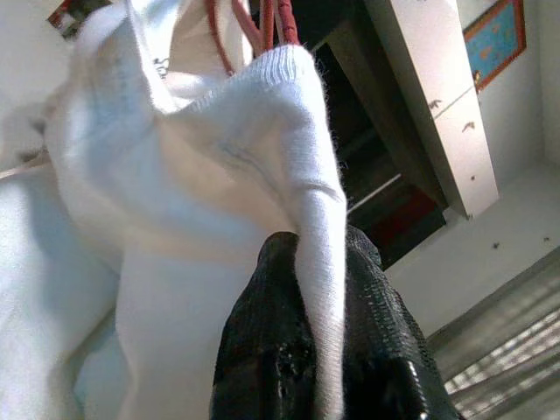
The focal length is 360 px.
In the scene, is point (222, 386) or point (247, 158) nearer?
point (222, 386)

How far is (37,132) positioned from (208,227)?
0.432 m

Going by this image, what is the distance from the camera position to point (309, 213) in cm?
6.6

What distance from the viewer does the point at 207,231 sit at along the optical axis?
105 millimetres

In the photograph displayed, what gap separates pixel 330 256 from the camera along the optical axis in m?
0.064

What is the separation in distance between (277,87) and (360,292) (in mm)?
42

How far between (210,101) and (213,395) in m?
0.061

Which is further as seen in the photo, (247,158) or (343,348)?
(247,158)

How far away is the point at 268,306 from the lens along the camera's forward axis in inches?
2.38

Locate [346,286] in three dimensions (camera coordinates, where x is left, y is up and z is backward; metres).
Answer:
(-0.012, -0.015, -0.064)

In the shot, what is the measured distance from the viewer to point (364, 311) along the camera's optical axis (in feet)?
0.197

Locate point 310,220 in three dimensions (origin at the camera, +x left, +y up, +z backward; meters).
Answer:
(-0.006, -0.003, -0.066)

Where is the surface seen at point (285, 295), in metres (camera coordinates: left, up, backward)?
(-0.001, -0.016, -0.062)

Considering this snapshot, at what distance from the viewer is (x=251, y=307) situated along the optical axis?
6.2cm

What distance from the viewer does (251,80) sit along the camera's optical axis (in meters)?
0.072

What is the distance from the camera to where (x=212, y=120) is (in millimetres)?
84

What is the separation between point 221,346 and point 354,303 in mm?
25

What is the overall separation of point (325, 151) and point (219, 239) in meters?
0.049

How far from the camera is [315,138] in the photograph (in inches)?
2.65
